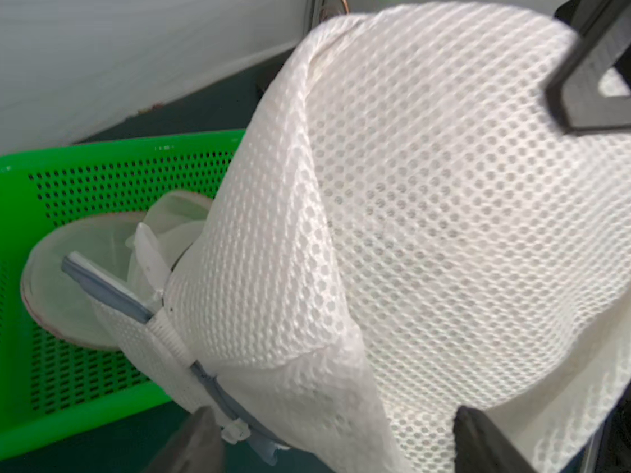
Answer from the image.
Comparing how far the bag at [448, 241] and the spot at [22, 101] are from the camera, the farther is the spot at [22, 101].
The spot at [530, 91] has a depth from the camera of 96 mm.
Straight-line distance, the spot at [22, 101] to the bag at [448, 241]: 565 mm.
